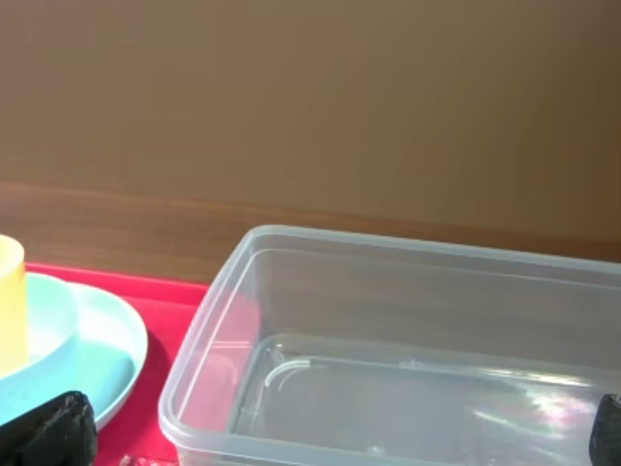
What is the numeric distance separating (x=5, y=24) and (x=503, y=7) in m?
0.52

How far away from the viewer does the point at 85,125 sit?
1.992 feet

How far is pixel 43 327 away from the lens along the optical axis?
14.39 inches

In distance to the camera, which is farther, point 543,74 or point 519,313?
point 543,74

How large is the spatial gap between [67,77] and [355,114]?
0.32m

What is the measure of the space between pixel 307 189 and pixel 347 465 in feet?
1.47

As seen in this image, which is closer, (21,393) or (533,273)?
(21,393)

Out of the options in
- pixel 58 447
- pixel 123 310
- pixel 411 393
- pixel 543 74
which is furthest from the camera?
pixel 543 74

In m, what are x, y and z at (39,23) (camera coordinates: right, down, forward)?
(-0.286, -0.222, 0.561)

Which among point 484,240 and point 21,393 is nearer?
point 21,393

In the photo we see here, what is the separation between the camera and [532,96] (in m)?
0.54

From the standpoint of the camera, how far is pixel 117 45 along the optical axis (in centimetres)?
56.3

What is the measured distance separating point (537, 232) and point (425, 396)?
343 mm

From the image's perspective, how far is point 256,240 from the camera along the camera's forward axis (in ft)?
1.10

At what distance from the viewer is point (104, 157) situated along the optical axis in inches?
24.50

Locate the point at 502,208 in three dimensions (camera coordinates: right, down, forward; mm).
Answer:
(228, -29, 602)

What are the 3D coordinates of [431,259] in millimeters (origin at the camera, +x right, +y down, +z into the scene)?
(80, 17, 335)

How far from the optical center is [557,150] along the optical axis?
0.56m

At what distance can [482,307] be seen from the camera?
348 millimetres

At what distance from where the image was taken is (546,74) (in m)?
0.53

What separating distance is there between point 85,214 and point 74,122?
11.2 centimetres

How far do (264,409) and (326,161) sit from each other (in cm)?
32.8

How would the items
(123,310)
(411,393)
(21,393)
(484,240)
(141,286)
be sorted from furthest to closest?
(484,240) → (141,286) → (123,310) → (411,393) → (21,393)
